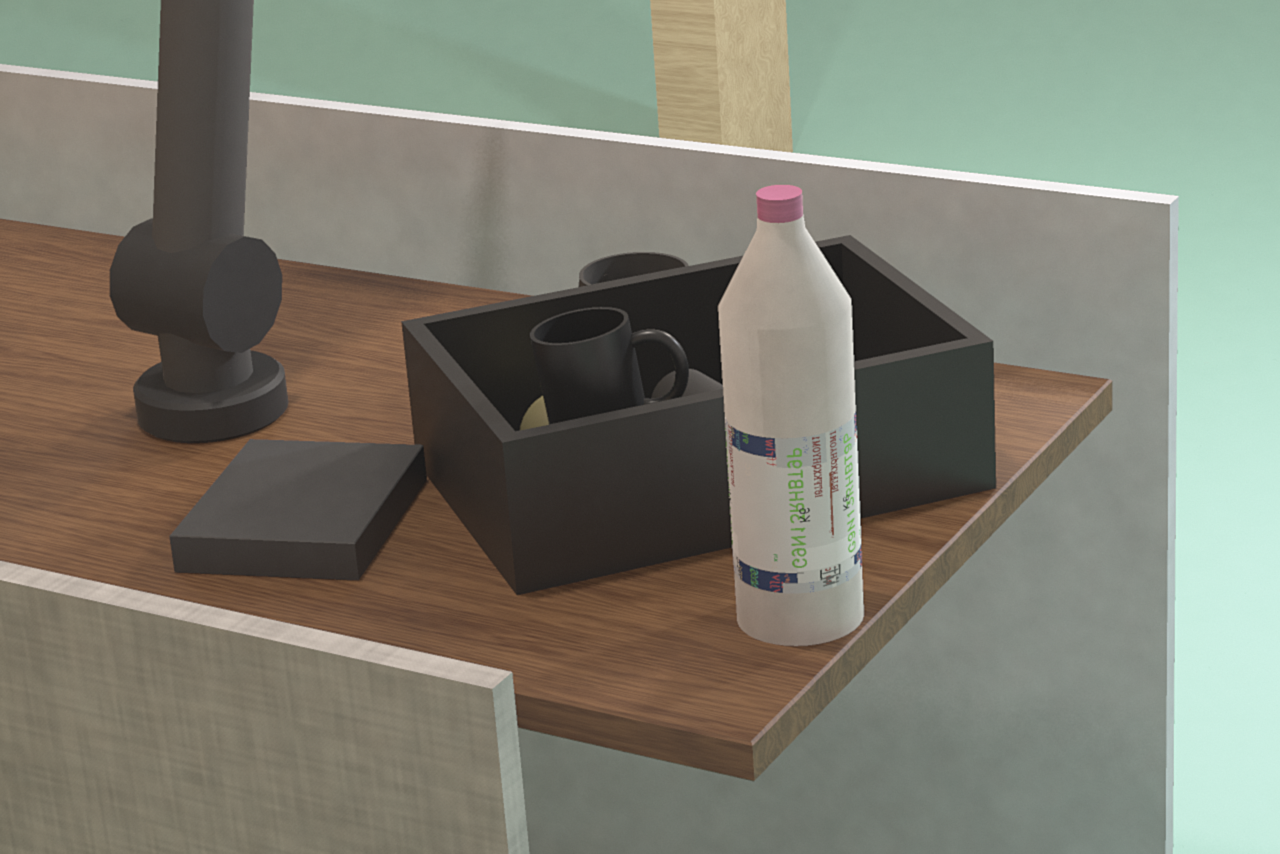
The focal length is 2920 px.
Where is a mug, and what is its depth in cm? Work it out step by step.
Position in the image: (596, 363)
Opposite edges: (538, 372), (678, 343)
Size in the image = √((678 - 538)² + (372 - 343)²) = 143 px
Real size ≈ 10.4 cm
Distance from the camera = focal length · real size / size in the image = 2920 · 10.4 / 143 = 212.4 cm
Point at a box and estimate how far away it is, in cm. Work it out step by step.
Position in the image: (300, 510)
Opposite edges: (194, 506), (403, 513)
Size in the image = √((403 - 194)² + (513 - 506)²) = 209 px
Real size ≈ 15.6 cm
Distance from the camera = focal length · real size / size in the image = 2920 · 15.6 / 209 = 218.0 cm
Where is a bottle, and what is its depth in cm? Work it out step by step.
Position in the image: (791, 434)
Opposite edges: (779, 185), (799, 645)
Size in the image = √((799 - 779)² + (645 - 185)²) = 460 px
Real size ≈ 31.8 cm
Distance from the camera = focal length · real size / size in the image = 2920 · 31.8 / 460 = 201.9 cm
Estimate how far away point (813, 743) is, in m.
2.808
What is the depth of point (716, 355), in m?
2.356
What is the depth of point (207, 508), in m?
2.184
